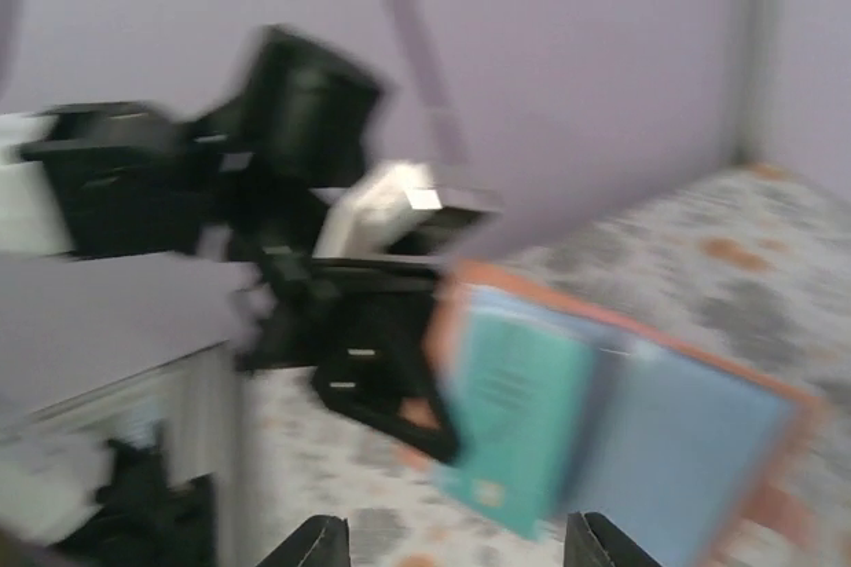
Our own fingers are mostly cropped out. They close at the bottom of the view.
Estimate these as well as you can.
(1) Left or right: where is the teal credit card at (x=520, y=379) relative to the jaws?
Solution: Right.
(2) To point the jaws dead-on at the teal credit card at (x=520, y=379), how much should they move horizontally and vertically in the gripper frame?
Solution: Right: 2.2 centimeters, down: 4.5 centimeters.
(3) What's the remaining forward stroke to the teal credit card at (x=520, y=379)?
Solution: 13.4 centimeters.
